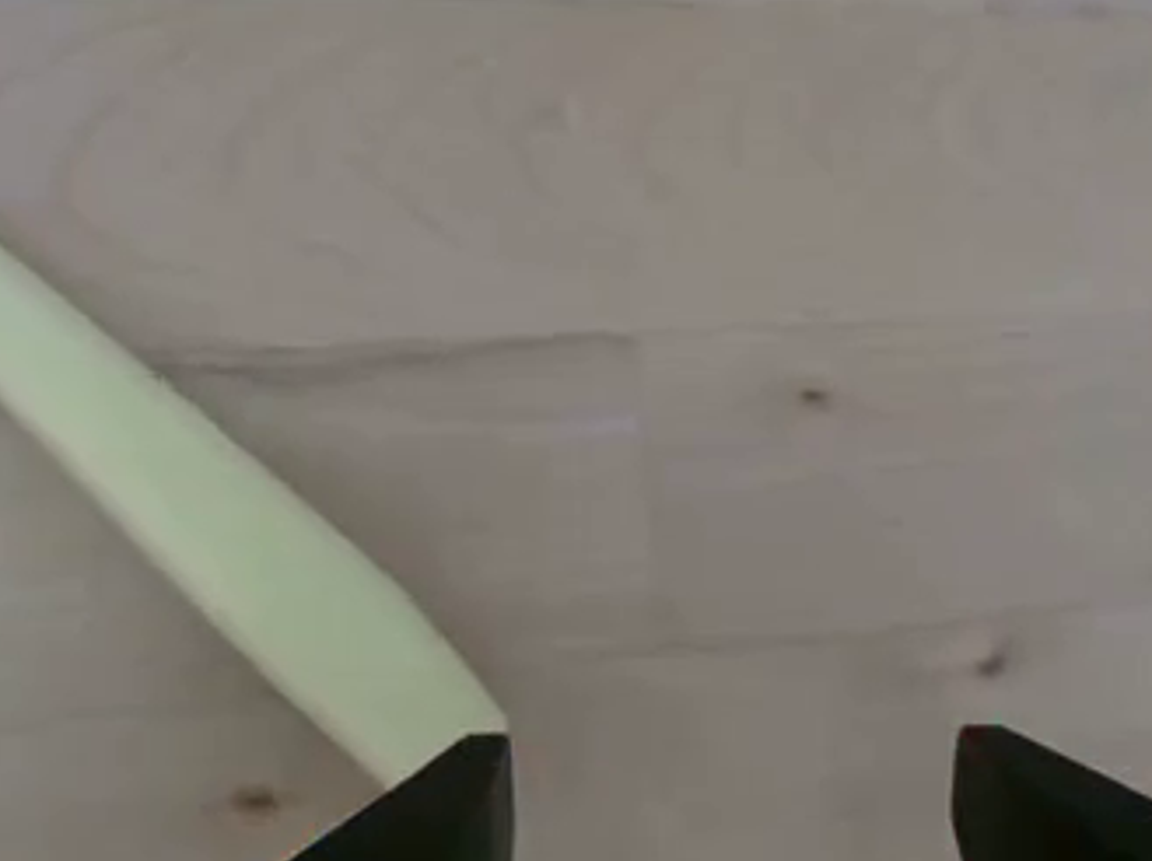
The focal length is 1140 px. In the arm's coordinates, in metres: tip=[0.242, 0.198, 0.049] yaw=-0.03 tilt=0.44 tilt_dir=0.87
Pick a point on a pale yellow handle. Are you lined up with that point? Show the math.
Pale yellow handle: at (316, 614)
Going straight down, the gripper lands at: (583, 702)
Error right in the image ~ -0.036 m
Error up in the image ~ 0.013 m
Image right, in the arm's axes = (cos(yaw), sin(yaw)) = (cos(-0.03), sin(-0.03)) = (1.000, -0.030)
Image up, in the arm's axes = (-sin(yaw), cos(yaw)) = (0.030, 1.000)
Move = error right * image right + error up * image up = -0.036 * (1.000, -0.030) + 0.013 * (0.030, 1.000) = (-0.036, 0.014) m
Target = tip + move = (0.242, 0.198) + (-0.036, 0.014) = (0.206, 0.212) m
Length of the move = sqrt((-0.036)**2 + 0.014**2) = 0.039 m
Lined up (within 0.02 m)? 0.039 >= 0.02, so no
